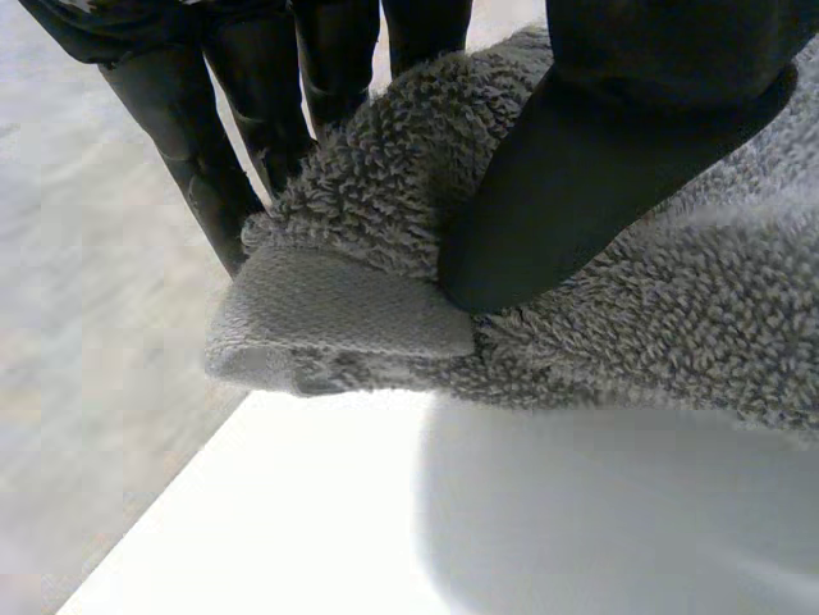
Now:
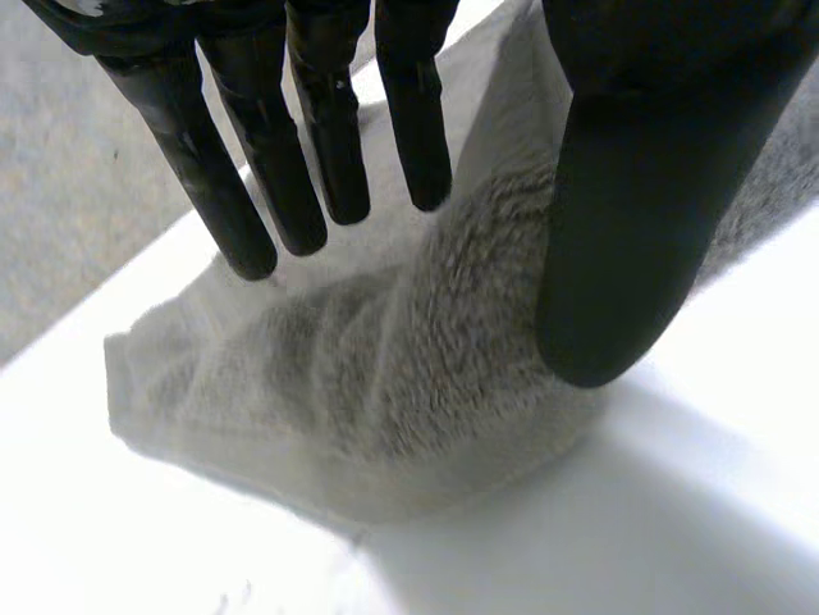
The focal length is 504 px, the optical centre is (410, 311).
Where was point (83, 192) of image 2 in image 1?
[118, 407]
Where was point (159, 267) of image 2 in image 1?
[209, 500]
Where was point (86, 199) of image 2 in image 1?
[122, 414]
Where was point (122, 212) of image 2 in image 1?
[164, 419]
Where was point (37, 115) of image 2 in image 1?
[62, 331]
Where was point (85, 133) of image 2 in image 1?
[116, 340]
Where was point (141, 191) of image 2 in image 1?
[184, 391]
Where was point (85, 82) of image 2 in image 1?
[113, 283]
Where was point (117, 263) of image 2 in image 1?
[162, 481]
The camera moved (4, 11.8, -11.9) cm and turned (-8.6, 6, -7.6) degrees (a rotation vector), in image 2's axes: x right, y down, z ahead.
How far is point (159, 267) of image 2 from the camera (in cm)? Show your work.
Match in image 1: (209, 500)
Lens distortion: small
Corrected for the turn = (209, 500) rotated by (8.6, -6, 7.6) degrees = (136, 394)
Parallax in y = 394 - 267 = 127 px
Pixels from centre = 394 - 311 = 83 px
Depth = (focal length * move down - pixels from centre * move ahead) / parallax = (504 * 11.8 - 83 * (-11.9)) / 127 = (5947.2 - (-987.7)) / 127 = 6934.9 / 127 = 54.6 cm
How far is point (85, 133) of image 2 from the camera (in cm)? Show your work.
Match in image 1: (116, 340)
Lens distortion: small
Corrected for the turn = (116, 340) rotated by (8.6, -6, 7.6) degrees = (41, 218)
Parallax in y = 218 - 133 = 85 px
Pixels from centre = 218 - 311 = -93 px
Depth = (focal length * move down - pixels from centre * move ahead) / parallax = (504 * 11.8 - (-93) * (-11.9)) / 85 = (5947.2 - 1106.7) / 85 = 4840.5 / 85 = 56.9 cm
